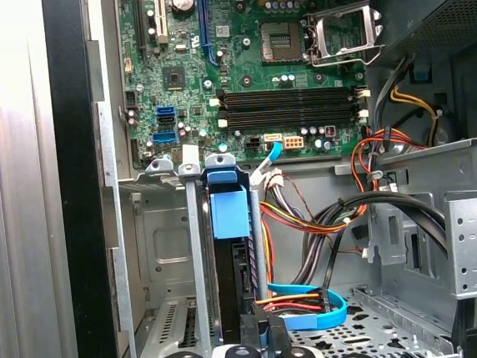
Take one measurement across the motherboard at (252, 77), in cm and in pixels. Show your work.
True size ≈ 24.9 cm
Opposite edges: (125, 85), (363, 71)
Size in pixels = √((363 − 125)² + (85 − 71)²) = 238 px
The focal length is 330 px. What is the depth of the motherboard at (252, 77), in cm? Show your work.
Depth = focal length × true size ÷ size in pixels = 330 × 24.9 ÷ 238 = 34.5 cm
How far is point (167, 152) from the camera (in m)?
0.330
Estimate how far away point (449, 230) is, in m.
0.205
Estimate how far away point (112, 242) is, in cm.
17.6
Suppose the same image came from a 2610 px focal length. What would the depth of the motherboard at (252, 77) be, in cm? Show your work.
Depth = focal length × true size ÷ size in pixels = 2610 × 24.9 ÷ 238 = 273.1 cm
